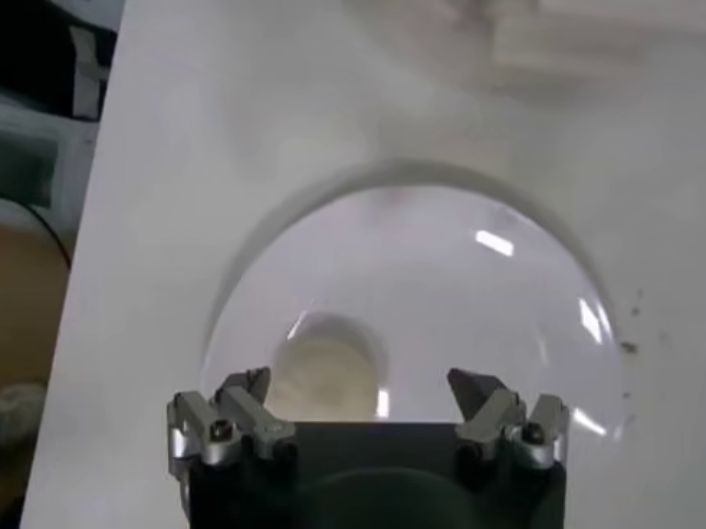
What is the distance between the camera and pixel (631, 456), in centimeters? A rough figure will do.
39
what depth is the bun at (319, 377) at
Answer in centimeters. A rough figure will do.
33
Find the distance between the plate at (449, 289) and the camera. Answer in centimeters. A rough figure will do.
37
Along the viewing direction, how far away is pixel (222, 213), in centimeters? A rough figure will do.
36
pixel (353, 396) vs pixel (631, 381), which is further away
pixel (631, 381)
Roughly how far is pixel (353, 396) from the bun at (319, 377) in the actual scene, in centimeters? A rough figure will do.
3
